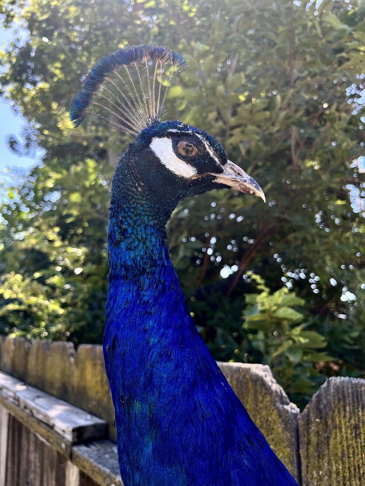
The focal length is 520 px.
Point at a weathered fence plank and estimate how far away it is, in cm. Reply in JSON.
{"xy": [267, 409], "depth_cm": 58.9}
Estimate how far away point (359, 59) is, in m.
0.87
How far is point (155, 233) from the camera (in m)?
0.60
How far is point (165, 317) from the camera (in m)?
0.55
